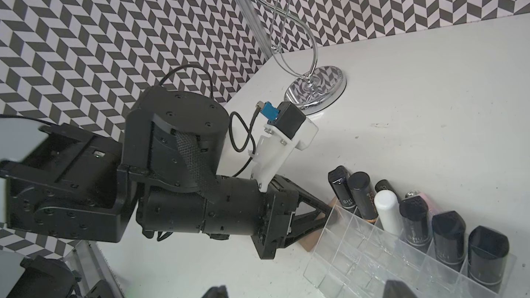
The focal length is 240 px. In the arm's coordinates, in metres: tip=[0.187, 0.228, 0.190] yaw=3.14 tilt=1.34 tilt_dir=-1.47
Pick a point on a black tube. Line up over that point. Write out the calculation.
Black tube: at (358, 181)
Spot straight below the gripper: below the image
Gap right in the image ~ 0.028 m
Gap up in the image ~ 0.117 m
Image right, in the arm's axes = (cos(yaw), sin(yaw)) = (cos(3.14), sin(3.14)) = (-1.000, 0.002)
Image up, in the arm's axes = (-sin(yaw), cos(yaw)) = (-0.002, -1.000)
Move = gap right * image right + gap up * image up = 0.028 * (-1.000, 0.002) + 0.117 * (-0.002, -1.000) = (-0.028, -0.117) m
Target = tip + move = (0.187, 0.228) + (-0.028, -0.117) = (0.159, 0.111) m
Length of the move = sqrt((-0.028)**2 + (-0.117)**2) = 0.120 m
Lined up to begin with (within 0.02 m)? 0.120 >= 0.02, so no
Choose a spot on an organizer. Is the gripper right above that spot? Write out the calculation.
Organizer: at (356, 273)
Spot straight below the gripper: below the image
Gap right in the image ~ -0.005 m
Gap up in the image ~ 0.082 m
Image right, in the arm's axes = (cos(yaw), sin(yaw)) = (cos(3.14), sin(3.14)) = (-1.000, 0.002)
Image up, in the arm's axes = (-sin(yaw), cos(yaw)) = (-0.002, -1.000)
Move = gap right * image right + gap up * image up = -0.005 * (-1.000, 0.002) + 0.082 * (-0.002, -1.000) = (0.005, -0.082) m
Target = tip + move = (0.187, 0.228) + (0.005, -0.082) = (0.192, 0.146) m
Length of the move = sqrt(0.005**2 + (-0.082)**2) = 0.082 m
Lined up (within 0.02 m)? 0.082 >= 0.02, so no
